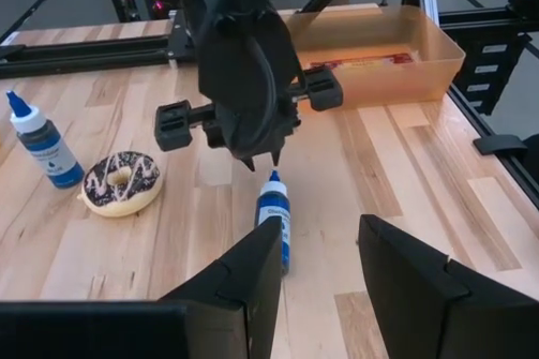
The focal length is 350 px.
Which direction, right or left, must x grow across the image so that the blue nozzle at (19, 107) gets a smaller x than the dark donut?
Right

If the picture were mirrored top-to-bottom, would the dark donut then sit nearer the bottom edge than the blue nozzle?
No

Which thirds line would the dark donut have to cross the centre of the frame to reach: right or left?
Right

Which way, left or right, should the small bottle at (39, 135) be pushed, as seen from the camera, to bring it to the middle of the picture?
Right

